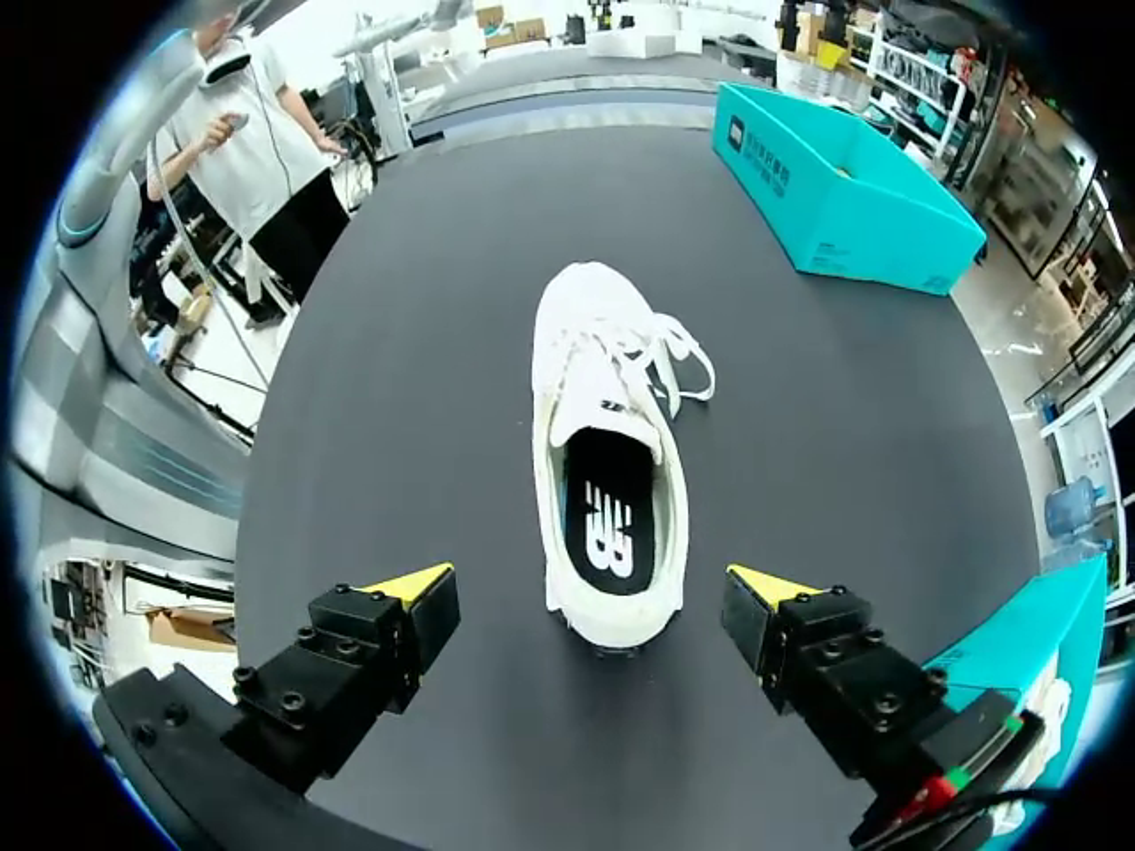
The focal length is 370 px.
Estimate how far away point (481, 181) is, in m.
0.475
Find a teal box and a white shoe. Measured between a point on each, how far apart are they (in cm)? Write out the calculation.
Teal box: at (853, 211), depth ~ 25.6 cm
White shoe: at (605, 452), depth ~ 24.1 cm
Offset across the image ~ 35.1 cm
Depth offset = 25.6 - 24.1 = 1.5 cm
Straight-line distance = sqrt(offset across the image**2 + depth offset**2) = sqrt(35.1**2 + 1.5**2) = 35.1 cm
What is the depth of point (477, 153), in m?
0.535
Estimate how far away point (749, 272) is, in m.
0.353
